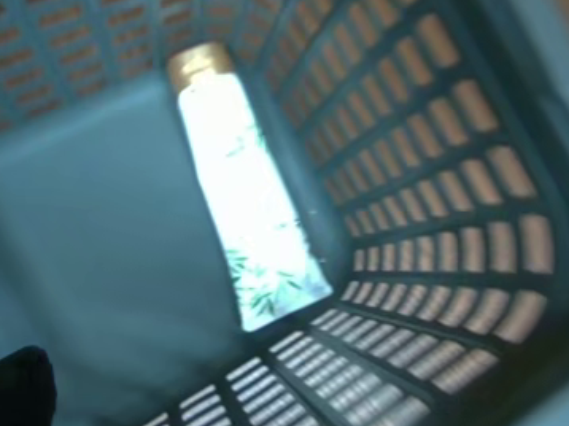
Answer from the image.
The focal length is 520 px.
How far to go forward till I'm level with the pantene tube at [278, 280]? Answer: Approximately 24.7 cm
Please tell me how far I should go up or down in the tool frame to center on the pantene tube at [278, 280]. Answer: Down by 15.5 cm
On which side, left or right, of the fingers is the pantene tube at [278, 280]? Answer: Left
